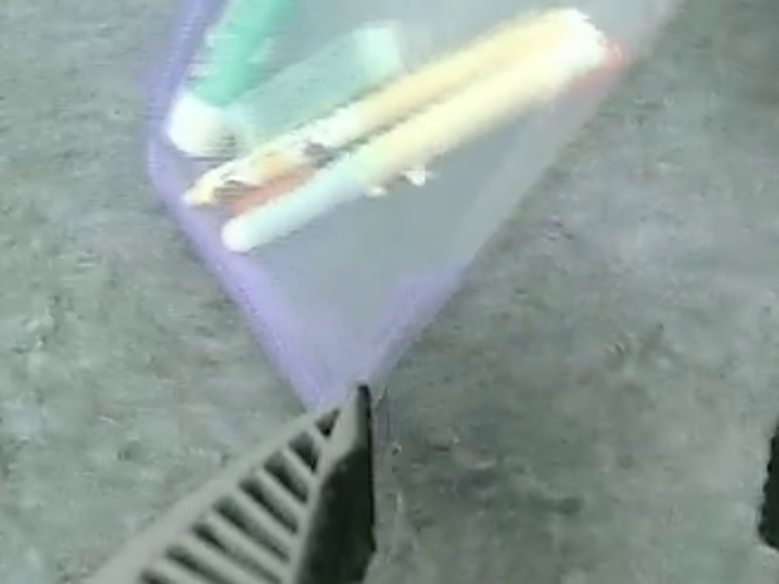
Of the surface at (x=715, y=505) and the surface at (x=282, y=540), the surface at (x=715, y=505) is lower.
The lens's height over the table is 30.2 centimetres.
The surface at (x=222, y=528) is 19.8 centimetres above the table.
